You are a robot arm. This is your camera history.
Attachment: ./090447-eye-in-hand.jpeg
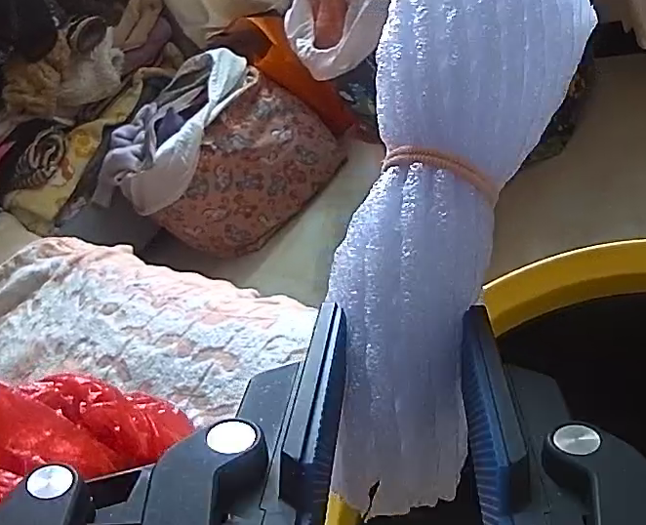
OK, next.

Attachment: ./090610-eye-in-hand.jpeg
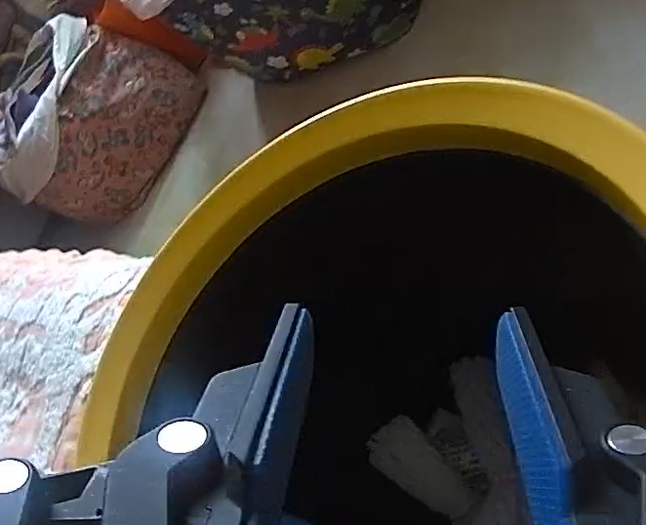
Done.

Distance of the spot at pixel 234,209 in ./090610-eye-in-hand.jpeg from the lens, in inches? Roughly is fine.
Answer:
11 inches
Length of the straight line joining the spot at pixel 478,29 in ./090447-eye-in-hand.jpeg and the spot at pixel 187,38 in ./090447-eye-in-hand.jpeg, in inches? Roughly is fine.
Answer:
75 inches
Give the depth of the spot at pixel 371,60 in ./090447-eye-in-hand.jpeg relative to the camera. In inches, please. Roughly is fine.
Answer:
43 inches
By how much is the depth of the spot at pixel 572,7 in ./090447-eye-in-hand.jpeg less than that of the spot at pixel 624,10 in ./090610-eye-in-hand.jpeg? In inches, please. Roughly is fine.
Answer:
27 inches
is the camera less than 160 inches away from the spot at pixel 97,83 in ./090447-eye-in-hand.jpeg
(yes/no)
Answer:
yes
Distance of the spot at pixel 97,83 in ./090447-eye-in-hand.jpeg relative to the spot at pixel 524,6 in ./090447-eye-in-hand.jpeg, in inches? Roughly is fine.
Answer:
71 inches
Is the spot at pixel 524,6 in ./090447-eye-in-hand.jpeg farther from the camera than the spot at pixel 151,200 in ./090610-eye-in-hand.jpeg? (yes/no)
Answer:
no
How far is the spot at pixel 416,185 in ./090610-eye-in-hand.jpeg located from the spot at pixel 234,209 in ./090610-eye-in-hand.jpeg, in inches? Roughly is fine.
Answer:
3 inches
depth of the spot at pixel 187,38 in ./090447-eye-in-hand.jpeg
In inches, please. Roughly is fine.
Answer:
73 inches
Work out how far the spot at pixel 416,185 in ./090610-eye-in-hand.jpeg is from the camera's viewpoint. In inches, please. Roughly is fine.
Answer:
10 inches
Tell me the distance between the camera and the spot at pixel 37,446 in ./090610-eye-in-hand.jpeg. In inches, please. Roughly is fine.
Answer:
13 inches
